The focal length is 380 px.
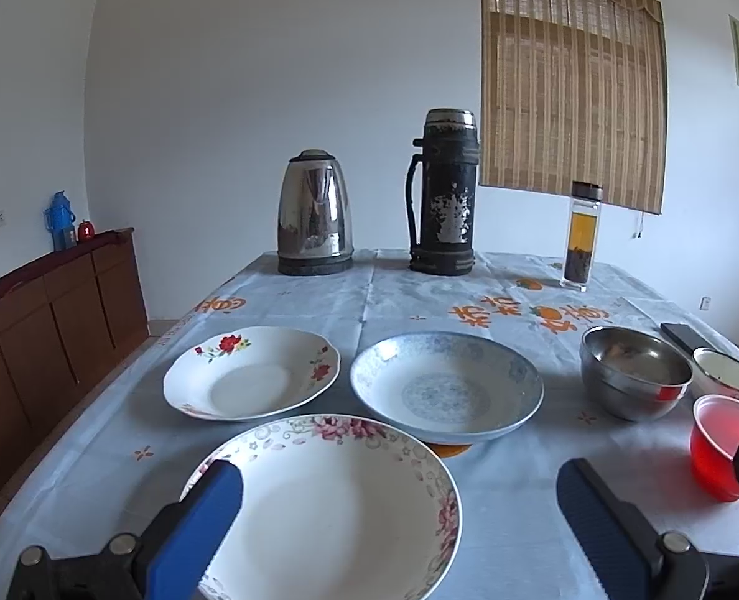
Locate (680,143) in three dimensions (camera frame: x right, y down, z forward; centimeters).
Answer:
(187.7, -107.7, 163.6)

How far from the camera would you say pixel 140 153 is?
6.616 ft

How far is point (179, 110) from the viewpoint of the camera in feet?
6.27

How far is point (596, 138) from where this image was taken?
175.7cm

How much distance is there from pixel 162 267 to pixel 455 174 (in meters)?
2.21

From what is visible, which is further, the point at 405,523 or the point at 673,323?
the point at 673,323

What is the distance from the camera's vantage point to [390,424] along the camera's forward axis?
277 millimetres

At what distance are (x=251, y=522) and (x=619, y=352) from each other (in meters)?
0.39

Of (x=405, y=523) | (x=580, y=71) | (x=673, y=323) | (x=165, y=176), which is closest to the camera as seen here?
(x=405, y=523)

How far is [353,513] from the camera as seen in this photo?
0.22m

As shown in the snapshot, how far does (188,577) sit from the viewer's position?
0.207 feet

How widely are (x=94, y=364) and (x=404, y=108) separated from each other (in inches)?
88.78

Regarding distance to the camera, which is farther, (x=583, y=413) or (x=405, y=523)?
(x=583, y=413)

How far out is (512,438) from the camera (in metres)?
0.29

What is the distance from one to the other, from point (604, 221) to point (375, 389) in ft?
6.98

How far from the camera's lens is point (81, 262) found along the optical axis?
5.640 ft

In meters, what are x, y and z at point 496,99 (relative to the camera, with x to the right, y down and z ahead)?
(0.659, -1.122, 1.791)

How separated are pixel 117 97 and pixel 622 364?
115.10 inches

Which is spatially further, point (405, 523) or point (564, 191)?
point (564, 191)

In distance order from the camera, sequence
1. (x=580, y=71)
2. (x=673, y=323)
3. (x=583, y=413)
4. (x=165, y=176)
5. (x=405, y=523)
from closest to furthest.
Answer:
(x=405, y=523)
(x=583, y=413)
(x=673, y=323)
(x=580, y=71)
(x=165, y=176)

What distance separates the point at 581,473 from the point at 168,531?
10.9 centimetres

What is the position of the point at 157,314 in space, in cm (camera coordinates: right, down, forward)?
(-149.8, 5.9, 239.5)

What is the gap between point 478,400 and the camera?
33.9 cm
